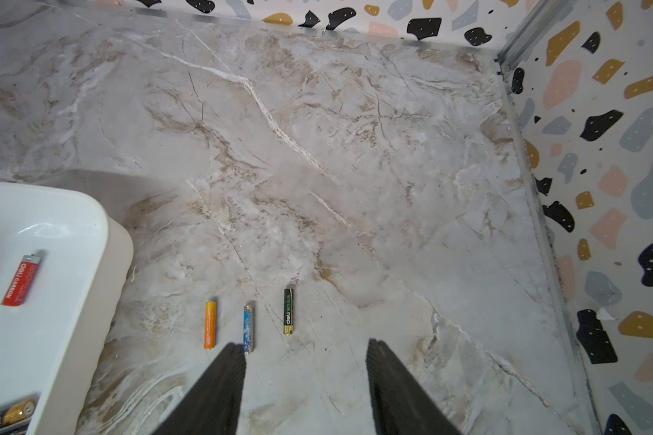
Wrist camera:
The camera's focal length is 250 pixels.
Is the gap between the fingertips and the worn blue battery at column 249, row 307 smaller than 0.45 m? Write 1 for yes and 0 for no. 1
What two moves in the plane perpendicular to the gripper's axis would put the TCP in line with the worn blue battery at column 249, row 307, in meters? left 0.063, down 0.113
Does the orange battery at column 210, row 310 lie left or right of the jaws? left
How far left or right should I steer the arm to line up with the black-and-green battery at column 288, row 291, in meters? left 0.022
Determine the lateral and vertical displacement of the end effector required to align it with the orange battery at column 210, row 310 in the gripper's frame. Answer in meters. left 0.103, down 0.113
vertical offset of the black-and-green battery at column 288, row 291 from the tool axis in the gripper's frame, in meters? down 0.104
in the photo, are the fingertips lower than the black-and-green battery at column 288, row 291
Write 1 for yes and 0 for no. 1
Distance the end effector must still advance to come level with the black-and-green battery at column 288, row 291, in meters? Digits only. 0.145
